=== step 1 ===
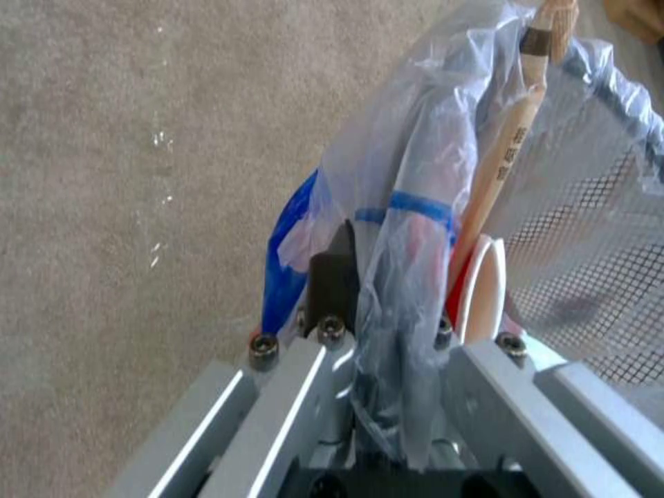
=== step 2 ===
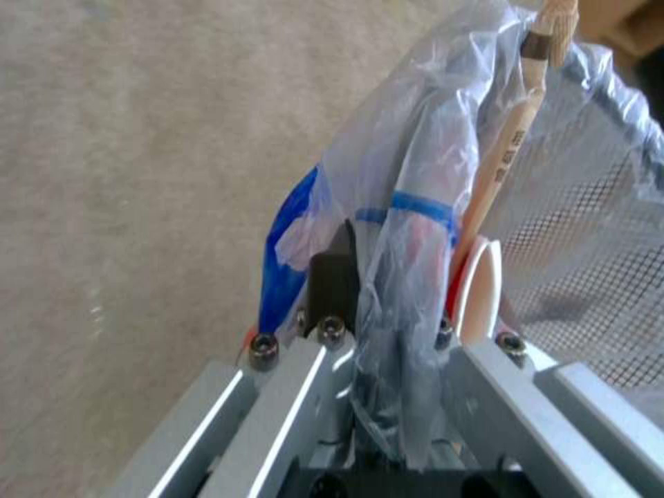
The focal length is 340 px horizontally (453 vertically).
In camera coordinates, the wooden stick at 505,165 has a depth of 134 millimeters.
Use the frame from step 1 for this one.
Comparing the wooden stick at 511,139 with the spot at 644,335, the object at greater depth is the spot at 644,335.
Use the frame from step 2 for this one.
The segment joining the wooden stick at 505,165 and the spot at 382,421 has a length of 90 millimeters.
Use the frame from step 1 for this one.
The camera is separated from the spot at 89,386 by 353 millimeters.
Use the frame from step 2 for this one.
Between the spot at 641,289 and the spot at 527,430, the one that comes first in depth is the spot at 527,430.
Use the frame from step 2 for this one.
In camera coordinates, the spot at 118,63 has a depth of 448 millimeters.
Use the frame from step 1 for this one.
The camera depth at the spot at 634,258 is 176 millimeters.
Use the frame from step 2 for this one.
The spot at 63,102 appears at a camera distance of 405 millimeters.
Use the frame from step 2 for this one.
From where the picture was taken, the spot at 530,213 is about 185 millimeters away.
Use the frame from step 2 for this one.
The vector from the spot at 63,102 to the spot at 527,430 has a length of 525 millimeters.
